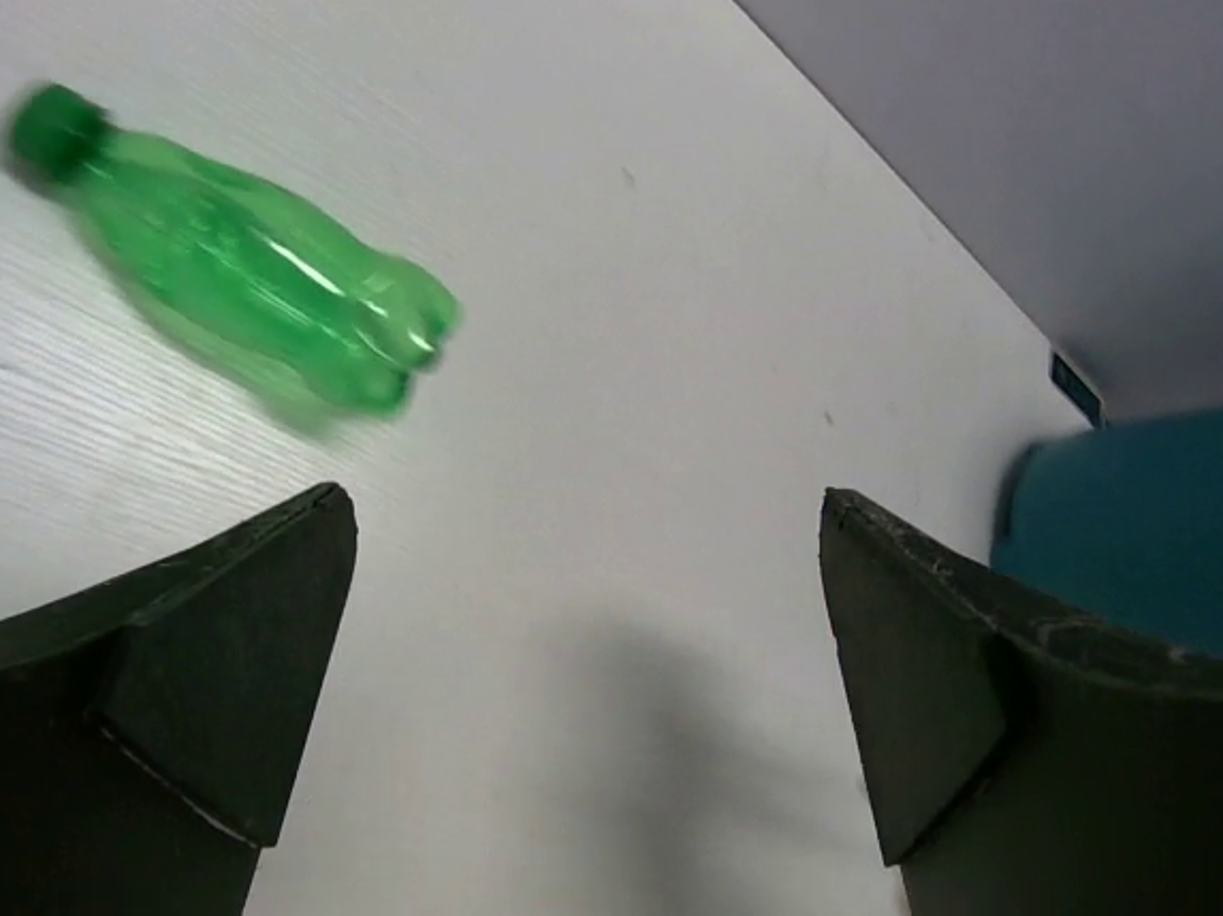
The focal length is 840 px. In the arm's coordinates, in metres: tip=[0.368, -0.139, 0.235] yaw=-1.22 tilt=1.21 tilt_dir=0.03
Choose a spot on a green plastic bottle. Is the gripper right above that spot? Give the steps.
Green plastic bottle: pixel (237, 265)
Spot straight below the gripper: (224, 546)
Offset right in the picture ≈ -0.016 m
Offset up in the picture ≈ 0.095 m
Picture right, in the arm's axes = (cos(yaw), sin(yaw)) = (cos(-1.22), sin(-1.22)) = (0.344, -0.939)
Picture up, in the arm's axes = (-sin(yaw), cos(yaw)) = (0.939, 0.344)
Move = offset right · picture right + offset up · picture up = -0.016 · (0.344, -0.939) + 0.095 · (0.939, 0.344) = (0.084, 0.048) m
Target = tip + move = (0.368, -0.139) + (0.084, 0.048) = (0.452, -0.091) m
Distance to move = √(0.084² + 0.048²) = 0.097 m
Lined up (within 0.02 m)? 0.097 ≥ 0.02, so no
